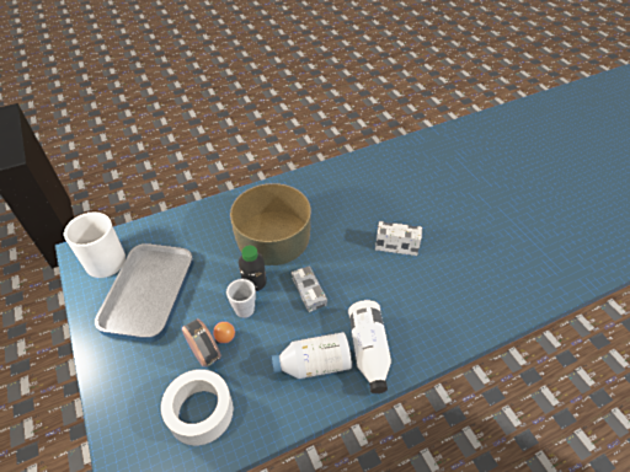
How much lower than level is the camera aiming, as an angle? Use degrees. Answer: 49 deg
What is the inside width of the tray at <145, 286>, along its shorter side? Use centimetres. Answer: 13.0 cm
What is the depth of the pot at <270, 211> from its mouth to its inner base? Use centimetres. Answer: 8.3 cm
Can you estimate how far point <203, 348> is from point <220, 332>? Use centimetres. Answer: 6.5 cm
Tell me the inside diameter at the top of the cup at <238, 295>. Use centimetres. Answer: 4.7 cm
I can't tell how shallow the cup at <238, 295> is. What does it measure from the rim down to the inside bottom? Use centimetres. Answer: 6.3 cm
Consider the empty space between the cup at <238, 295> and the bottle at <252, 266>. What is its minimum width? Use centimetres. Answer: 1.8 cm
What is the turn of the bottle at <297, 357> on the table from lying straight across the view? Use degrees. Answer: 11 deg
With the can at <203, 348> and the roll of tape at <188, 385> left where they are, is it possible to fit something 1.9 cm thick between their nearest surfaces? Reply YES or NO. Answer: NO
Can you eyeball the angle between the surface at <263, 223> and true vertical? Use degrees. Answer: 90 deg
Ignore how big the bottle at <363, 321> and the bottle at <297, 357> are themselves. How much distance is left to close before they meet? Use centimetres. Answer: 1.3 cm
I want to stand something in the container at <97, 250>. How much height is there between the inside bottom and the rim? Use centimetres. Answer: 10.5 cm
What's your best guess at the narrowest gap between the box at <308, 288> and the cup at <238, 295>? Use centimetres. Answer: 9.2 cm
